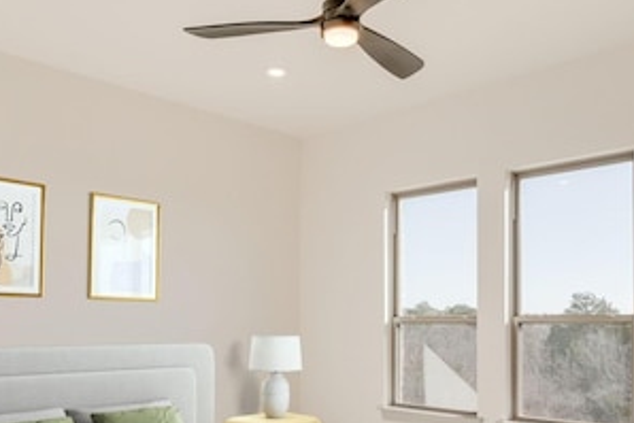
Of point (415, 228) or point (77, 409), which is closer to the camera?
point (77, 409)

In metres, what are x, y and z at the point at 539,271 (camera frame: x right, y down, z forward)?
(1.58, 0.43, 4.51)

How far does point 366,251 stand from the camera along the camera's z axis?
18.1ft

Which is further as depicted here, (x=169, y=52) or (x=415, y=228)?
(x=415, y=228)

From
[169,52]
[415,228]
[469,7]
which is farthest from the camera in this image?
[415,228]

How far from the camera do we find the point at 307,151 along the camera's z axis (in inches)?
243

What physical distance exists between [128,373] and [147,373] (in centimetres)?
14

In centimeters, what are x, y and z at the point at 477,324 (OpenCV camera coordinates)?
(119, 84, 469)

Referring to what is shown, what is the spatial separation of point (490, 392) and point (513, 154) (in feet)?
5.60

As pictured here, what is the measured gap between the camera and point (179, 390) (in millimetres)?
4739

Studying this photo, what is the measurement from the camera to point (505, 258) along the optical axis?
4.59 metres

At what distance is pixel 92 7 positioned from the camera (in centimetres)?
383

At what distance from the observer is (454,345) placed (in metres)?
4.92

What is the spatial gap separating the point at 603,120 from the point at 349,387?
2.91 metres

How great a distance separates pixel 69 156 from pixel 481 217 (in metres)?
2.92

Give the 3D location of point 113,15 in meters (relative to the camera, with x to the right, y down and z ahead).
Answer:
(-1.11, -1.06, 3.92)

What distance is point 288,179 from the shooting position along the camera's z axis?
240 inches

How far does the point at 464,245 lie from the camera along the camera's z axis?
195 inches

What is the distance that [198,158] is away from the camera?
5.41m

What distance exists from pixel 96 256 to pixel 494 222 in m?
2.84

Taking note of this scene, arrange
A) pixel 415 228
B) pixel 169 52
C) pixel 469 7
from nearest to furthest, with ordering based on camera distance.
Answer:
pixel 469 7 → pixel 169 52 → pixel 415 228

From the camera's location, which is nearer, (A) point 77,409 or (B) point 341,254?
(A) point 77,409

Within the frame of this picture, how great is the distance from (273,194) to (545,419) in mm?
3019
